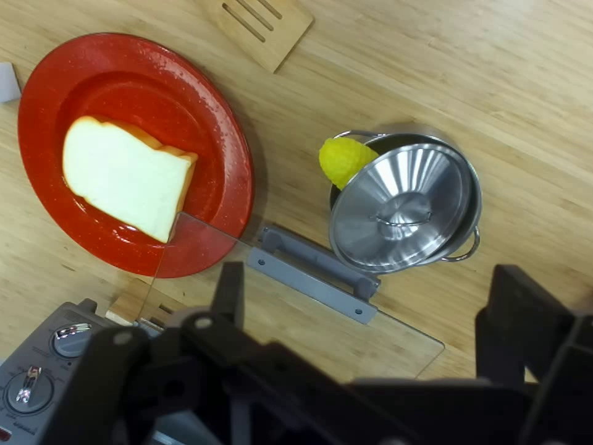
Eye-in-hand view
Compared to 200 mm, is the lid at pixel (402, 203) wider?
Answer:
No.
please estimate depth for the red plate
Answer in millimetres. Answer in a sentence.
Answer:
The distance from the camera to the red plate comes out to 440 mm.
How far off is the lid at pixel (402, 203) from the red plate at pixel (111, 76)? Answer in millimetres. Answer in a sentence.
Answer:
As the crow flies, the red plate at pixel (111, 76) to the lid at pixel (402, 203) is 302 mm.
